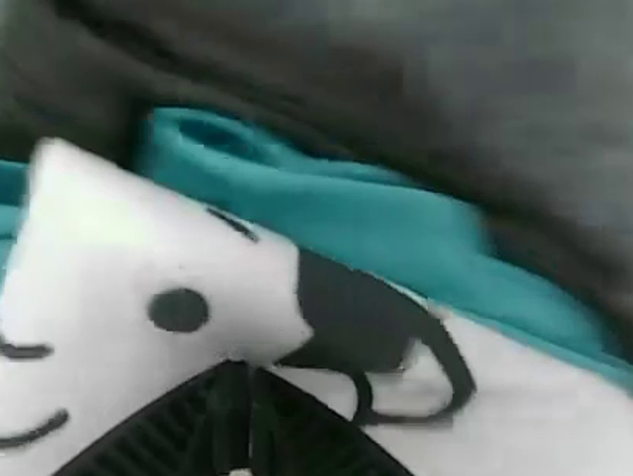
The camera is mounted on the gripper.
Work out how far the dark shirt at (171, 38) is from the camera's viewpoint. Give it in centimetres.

15.2 centimeters

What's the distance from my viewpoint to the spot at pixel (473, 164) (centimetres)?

17.4 centimeters

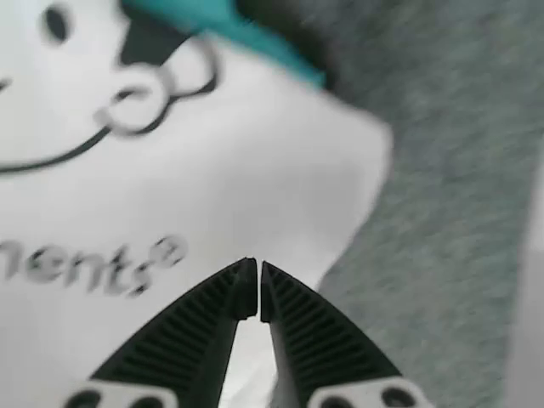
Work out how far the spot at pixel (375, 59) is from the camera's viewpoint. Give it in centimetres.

21.6 centimeters

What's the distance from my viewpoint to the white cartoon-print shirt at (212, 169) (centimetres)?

19.5 centimeters

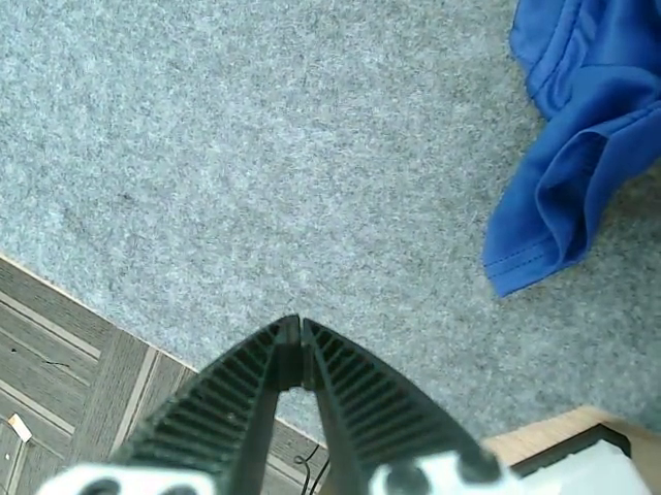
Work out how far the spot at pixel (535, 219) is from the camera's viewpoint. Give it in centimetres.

20.4 centimeters

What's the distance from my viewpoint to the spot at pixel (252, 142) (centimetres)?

25.1 centimeters

